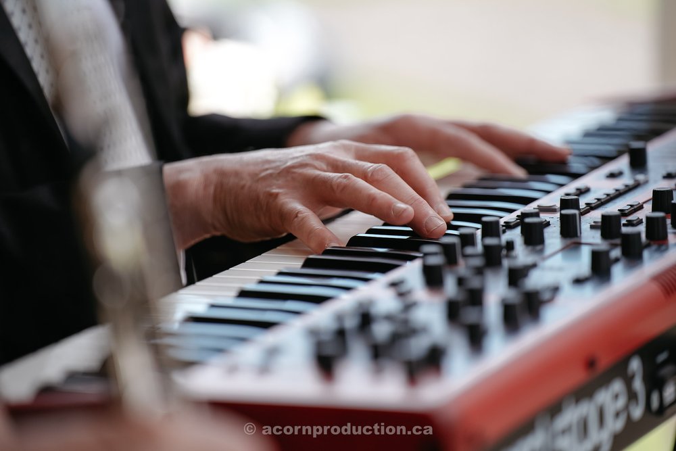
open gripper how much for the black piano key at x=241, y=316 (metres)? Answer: 0.011
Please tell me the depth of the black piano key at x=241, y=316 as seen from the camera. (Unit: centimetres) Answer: 87.5
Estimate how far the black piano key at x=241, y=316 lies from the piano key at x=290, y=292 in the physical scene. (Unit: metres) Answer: 0.054
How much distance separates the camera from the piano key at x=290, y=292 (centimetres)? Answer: 91.6
